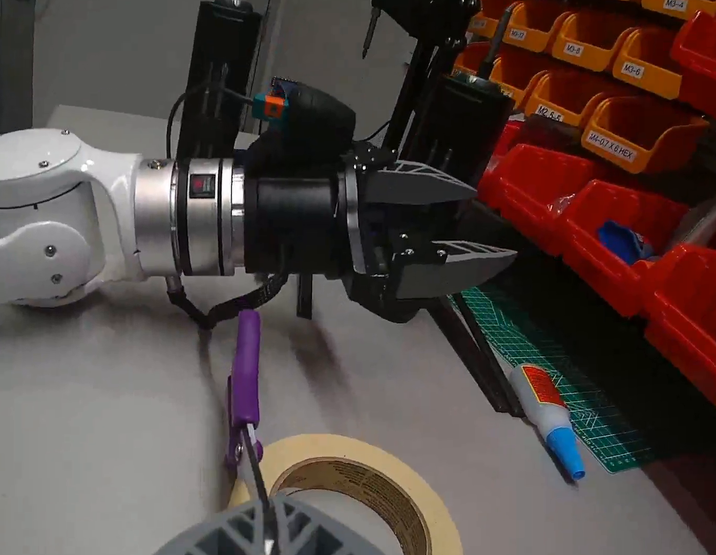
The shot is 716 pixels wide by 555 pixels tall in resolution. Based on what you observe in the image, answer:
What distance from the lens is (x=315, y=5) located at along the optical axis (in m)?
2.148

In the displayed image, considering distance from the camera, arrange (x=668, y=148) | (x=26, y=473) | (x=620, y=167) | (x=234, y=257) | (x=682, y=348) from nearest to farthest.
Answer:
1. (x=26, y=473)
2. (x=234, y=257)
3. (x=682, y=348)
4. (x=668, y=148)
5. (x=620, y=167)

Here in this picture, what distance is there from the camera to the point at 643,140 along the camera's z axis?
0.574 meters

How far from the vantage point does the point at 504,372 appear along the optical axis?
44.8cm

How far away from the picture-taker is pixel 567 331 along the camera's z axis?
562 millimetres

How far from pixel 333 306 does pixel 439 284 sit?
0.161m

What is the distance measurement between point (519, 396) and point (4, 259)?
1.220 ft

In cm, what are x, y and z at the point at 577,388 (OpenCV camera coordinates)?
(19.9, 9.5, 46.5)

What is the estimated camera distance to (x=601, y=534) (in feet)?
1.019

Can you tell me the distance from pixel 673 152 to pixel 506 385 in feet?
0.992

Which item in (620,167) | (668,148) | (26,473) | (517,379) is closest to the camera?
(26,473)

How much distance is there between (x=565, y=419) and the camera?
0.375 m

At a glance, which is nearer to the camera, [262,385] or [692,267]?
[262,385]

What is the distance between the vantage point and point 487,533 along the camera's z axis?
0.281 meters

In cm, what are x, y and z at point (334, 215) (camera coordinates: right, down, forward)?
(-1.3, -3.8, 31.0)

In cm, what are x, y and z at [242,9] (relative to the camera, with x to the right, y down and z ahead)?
(-9.8, -24.2, 45.9)

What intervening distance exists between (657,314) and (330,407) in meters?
0.241

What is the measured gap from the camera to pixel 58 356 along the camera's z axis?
11.32 inches

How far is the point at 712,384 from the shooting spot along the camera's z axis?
33.7 cm

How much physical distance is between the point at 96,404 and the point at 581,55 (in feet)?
1.981

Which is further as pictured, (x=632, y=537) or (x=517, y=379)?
(x=517, y=379)

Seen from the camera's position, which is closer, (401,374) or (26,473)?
(26,473)

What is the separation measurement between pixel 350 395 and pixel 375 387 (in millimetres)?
26
